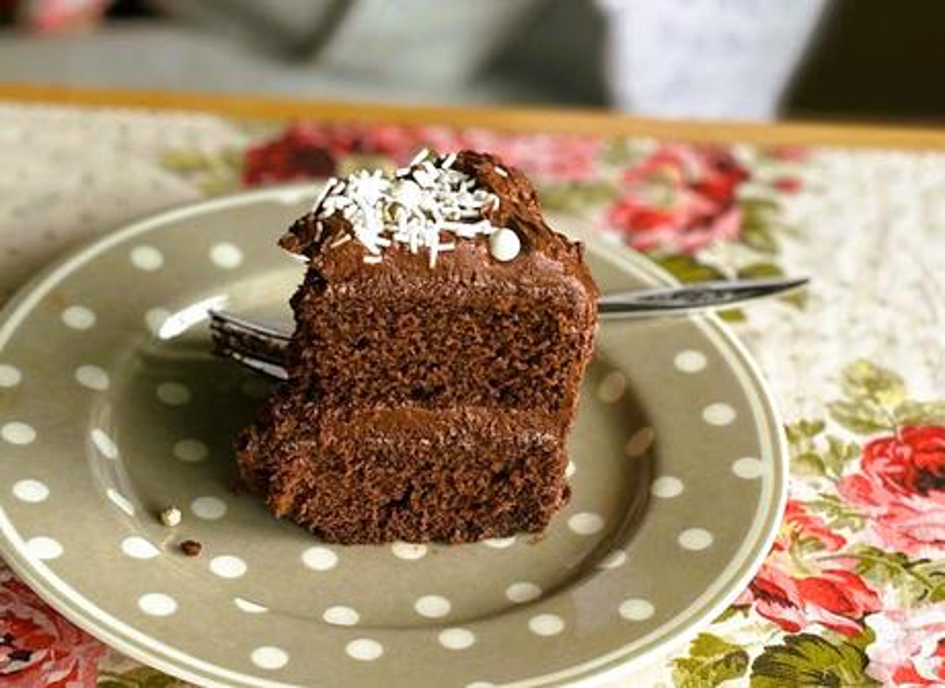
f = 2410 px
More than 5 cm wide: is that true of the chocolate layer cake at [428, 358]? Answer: yes
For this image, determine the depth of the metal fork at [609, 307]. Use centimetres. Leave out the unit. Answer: 71.7
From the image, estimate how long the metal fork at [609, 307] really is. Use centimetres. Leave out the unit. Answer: 17.3
